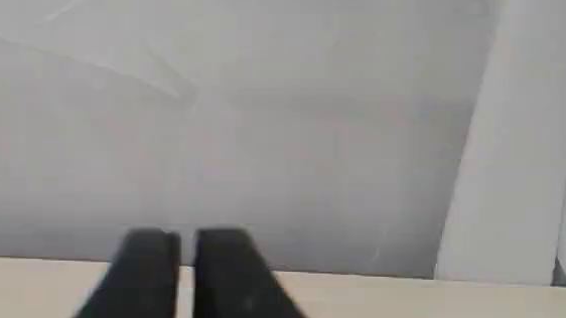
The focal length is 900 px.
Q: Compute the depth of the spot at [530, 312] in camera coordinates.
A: I'd say 71.7 cm.
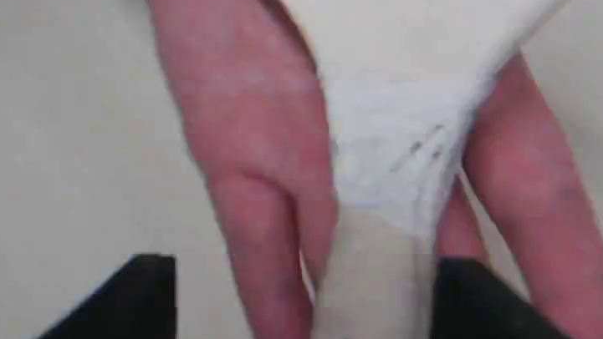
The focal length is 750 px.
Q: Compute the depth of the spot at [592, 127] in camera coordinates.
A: I'd say 28.1 cm.
